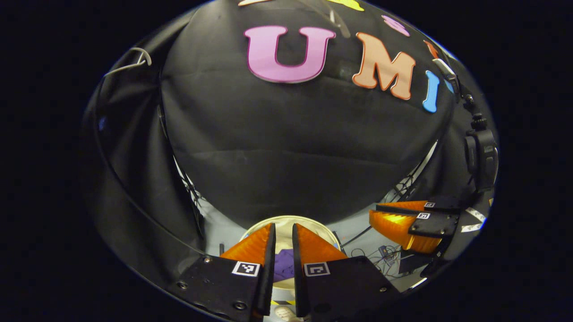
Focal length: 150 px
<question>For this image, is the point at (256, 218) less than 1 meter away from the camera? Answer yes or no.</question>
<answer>yes</answer>
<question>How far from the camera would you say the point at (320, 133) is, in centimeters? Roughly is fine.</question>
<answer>approx. 49 centimeters</answer>
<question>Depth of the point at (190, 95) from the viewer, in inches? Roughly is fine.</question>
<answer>approx. 15 inches</answer>
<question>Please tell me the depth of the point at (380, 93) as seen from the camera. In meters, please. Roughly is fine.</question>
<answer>approx. 0.39 meters</answer>
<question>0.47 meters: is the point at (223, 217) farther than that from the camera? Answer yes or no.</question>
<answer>yes</answer>
